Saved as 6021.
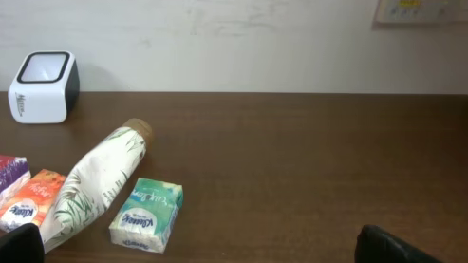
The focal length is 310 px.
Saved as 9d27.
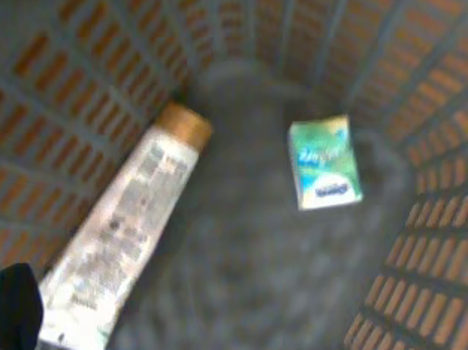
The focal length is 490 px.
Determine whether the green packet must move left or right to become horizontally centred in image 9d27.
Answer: left
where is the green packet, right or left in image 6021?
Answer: left
